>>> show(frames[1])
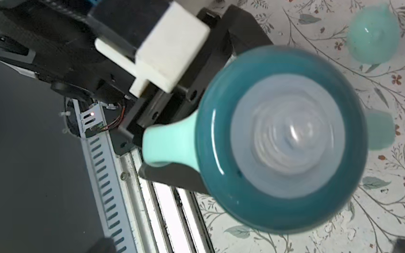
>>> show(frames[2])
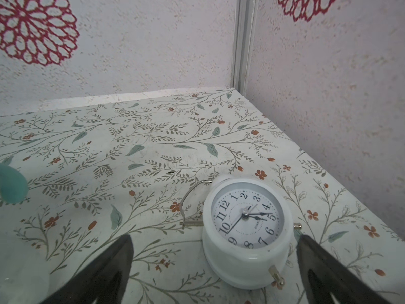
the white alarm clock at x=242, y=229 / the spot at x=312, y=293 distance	0.074 m.
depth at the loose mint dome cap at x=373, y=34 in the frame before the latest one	0.355 m.
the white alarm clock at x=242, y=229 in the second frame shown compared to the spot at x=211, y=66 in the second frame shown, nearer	The white alarm clock at x=242, y=229 in the second frame shown.
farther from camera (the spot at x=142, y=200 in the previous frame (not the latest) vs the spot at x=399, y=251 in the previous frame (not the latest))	The spot at x=142, y=200 in the previous frame (not the latest).
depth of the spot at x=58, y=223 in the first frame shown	0.534 m.
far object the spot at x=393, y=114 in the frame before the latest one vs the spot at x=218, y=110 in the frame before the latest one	The spot at x=393, y=114 in the frame before the latest one.
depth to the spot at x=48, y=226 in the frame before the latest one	0.540 m.
